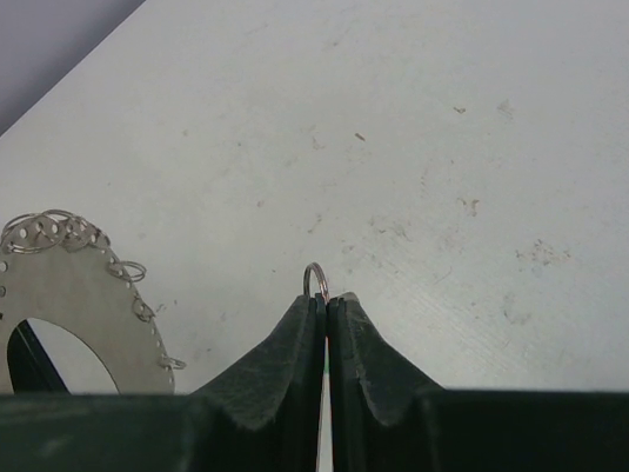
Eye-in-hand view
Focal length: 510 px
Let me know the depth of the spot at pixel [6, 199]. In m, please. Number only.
0.592
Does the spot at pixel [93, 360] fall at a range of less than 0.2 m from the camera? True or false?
false
